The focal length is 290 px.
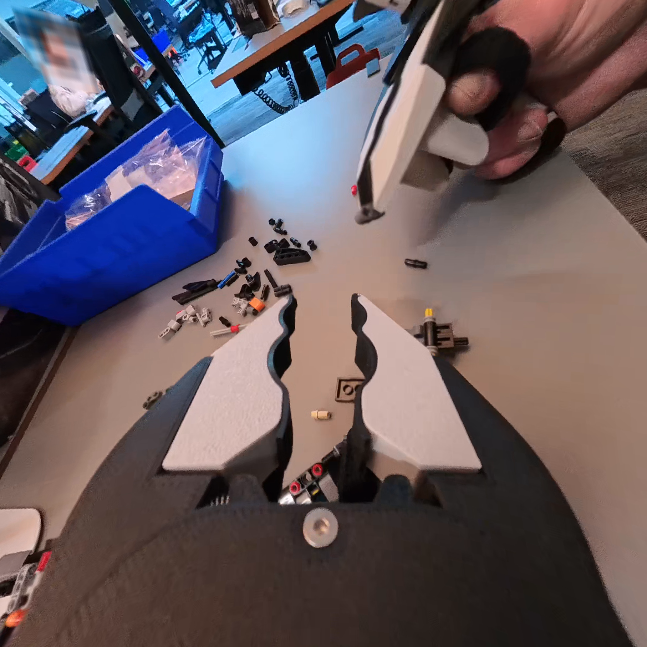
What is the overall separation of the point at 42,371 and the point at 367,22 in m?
3.761

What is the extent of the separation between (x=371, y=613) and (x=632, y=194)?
4.586 ft

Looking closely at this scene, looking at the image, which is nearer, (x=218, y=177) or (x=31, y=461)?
(x=31, y=461)

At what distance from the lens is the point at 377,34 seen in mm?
2483

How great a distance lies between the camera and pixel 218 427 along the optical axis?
0.230ft

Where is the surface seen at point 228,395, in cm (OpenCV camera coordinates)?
(-2.6, 2.0, 7.9)

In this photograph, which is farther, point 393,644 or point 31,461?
point 31,461

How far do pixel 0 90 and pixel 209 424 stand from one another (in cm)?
668.5

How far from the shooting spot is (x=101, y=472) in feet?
0.198

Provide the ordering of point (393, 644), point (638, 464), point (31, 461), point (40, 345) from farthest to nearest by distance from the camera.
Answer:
point (40, 345)
point (31, 461)
point (638, 464)
point (393, 644)

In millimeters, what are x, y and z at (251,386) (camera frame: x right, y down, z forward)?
(-21, 18, 82)

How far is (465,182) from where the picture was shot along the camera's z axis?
0.241 meters

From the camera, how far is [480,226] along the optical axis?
0.212 m

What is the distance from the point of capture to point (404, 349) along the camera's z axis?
96 millimetres

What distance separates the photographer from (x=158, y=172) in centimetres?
41.5

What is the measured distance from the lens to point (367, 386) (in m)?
0.082

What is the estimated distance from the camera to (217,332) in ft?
0.882

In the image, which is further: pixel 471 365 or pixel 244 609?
pixel 471 365

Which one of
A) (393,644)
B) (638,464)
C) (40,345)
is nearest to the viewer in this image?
(393,644)

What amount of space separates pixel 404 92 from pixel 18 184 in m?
0.588

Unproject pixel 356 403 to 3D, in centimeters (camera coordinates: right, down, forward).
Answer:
(0.9, 2.1, 7.7)

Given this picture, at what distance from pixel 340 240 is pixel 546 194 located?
0.156 meters

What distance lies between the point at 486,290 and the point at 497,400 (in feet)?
0.236
